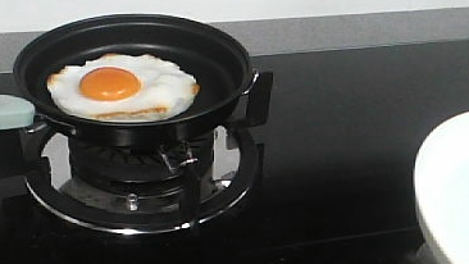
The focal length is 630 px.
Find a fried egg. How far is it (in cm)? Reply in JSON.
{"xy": [117, 86], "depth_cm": 43.8}
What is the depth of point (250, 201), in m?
0.461
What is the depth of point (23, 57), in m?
0.445
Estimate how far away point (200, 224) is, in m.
0.436
